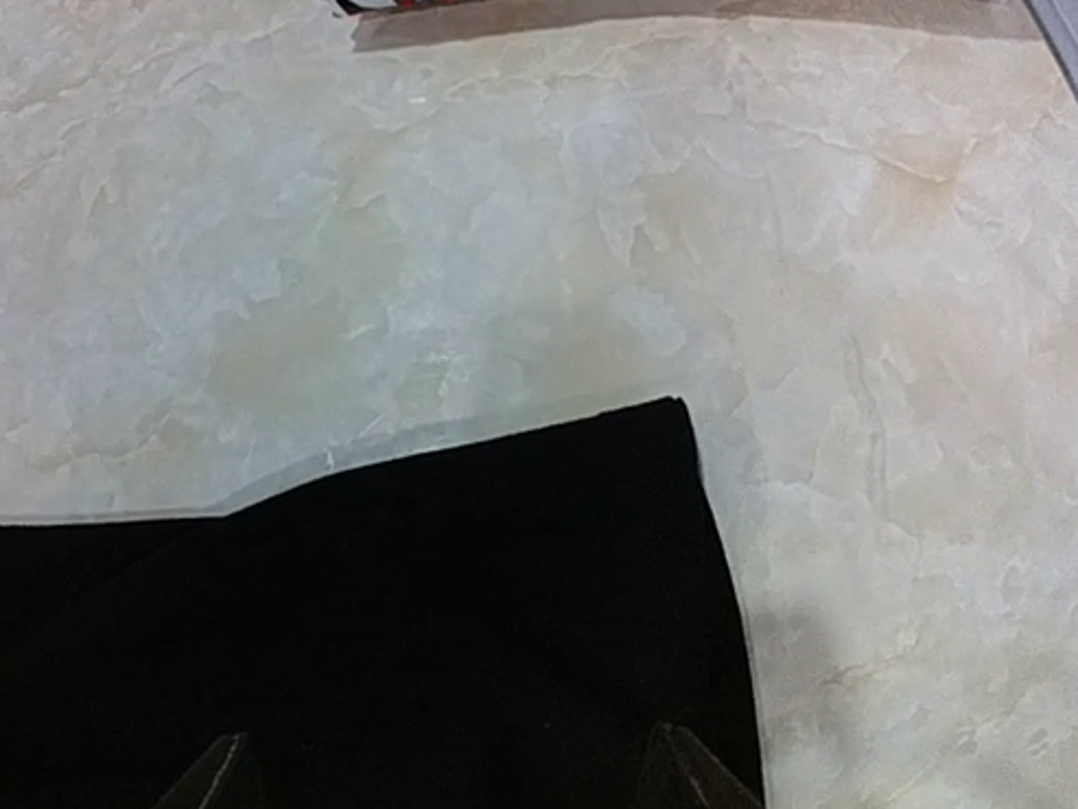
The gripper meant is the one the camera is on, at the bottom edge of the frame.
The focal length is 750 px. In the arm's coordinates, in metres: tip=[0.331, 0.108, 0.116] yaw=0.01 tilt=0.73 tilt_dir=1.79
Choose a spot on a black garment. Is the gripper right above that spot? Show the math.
Black garment: at (447, 641)
Where the gripper would land: (518, 687)
Offset right in the image: about -0.019 m
Offset up in the image: about 0.012 m
Image right, in the arm's axes = (cos(yaw), sin(yaw)) = (cos(0.01), sin(0.01)) = (1.000, 0.010)
Image up, in the arm's axes = (-sin(yaw), cos(yaw)) = (-0.010, 1.000)
Move = offset right * image right + offset up * image up = -0.019 * (1.000, 0.010) + 0.012 * (-0.010, 1.000) = (-0.019, 0.012) m
Target = tip + move = (0.331, 0.108) + (-0.019, 0.012) = (0.312, 0.120) m
Distance to move = sqrt((-0.019)^2 + 0.012^2) = 0.022 m
Lined up (within 0.02 m)? 0.022 >= 0.02, so no
